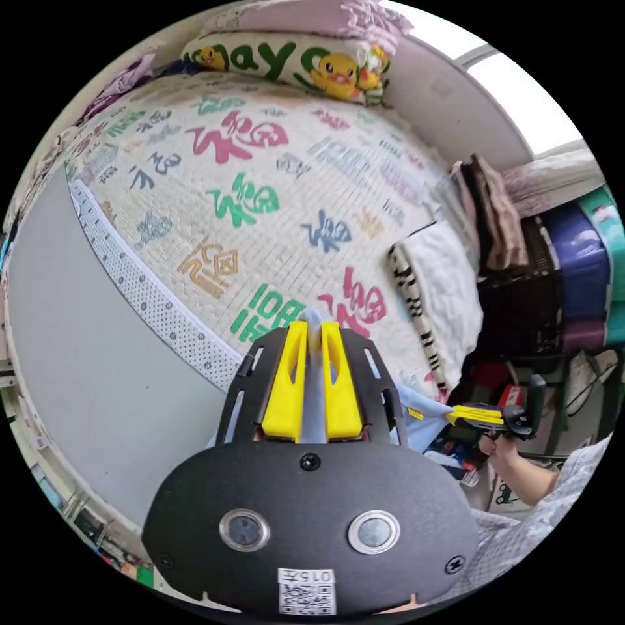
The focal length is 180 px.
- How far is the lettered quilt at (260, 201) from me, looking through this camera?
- 0.239 m.
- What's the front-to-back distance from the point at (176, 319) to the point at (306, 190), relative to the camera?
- 0.081 m.
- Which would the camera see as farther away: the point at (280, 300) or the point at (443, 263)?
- The point at (443, 263).
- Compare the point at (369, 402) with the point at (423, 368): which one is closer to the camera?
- The point at (369, 402).
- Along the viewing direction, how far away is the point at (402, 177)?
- 0.385 m.
